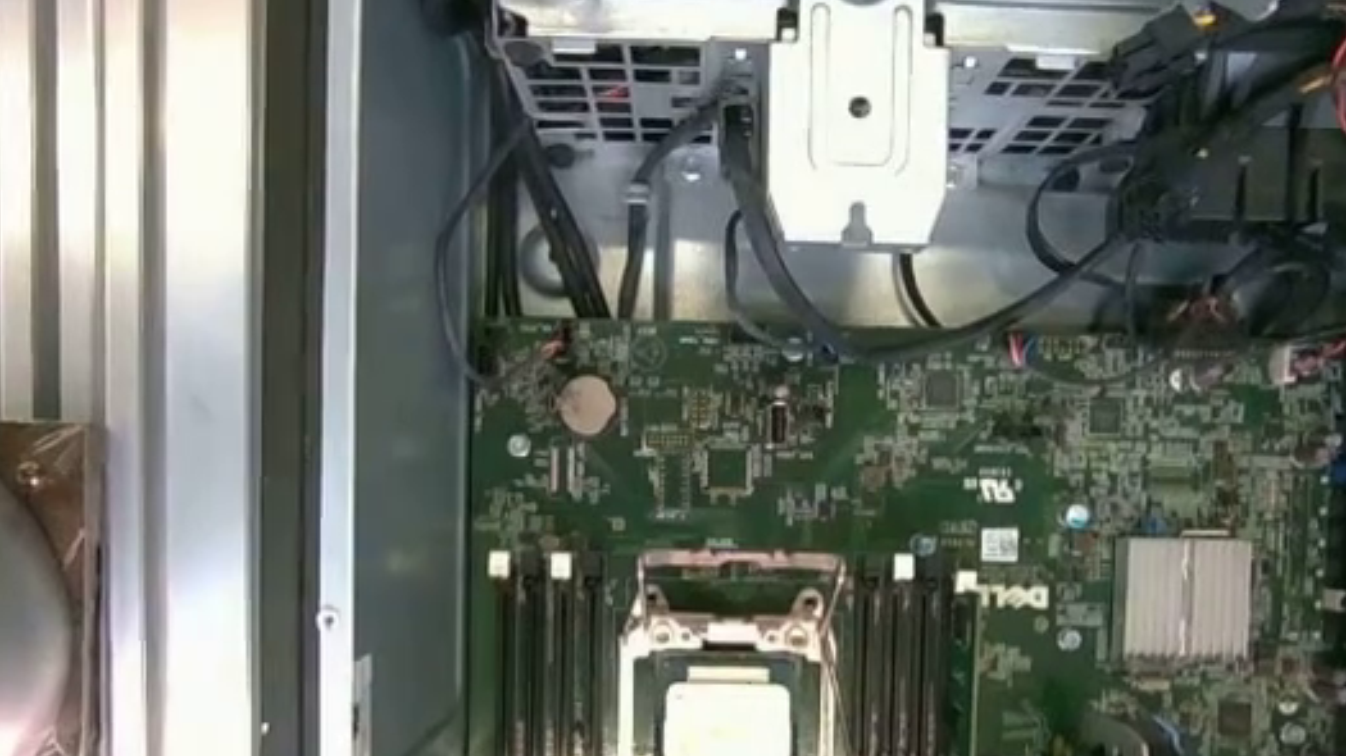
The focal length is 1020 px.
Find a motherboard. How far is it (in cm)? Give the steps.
Location: (952, 639)
Opposite edges: (473, 685), (1336, 717)
Size in the image = sqrt((1336 - 473)^2 + (717 - 685)^2) = 864 px
True size: about 31.3 cm
Distance = focal length * true size / size in the image = 1020 * 31.3 / 864 = 37.0 cm
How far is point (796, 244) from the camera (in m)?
0.28
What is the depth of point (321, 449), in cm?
20.6
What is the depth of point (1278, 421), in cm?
36.0
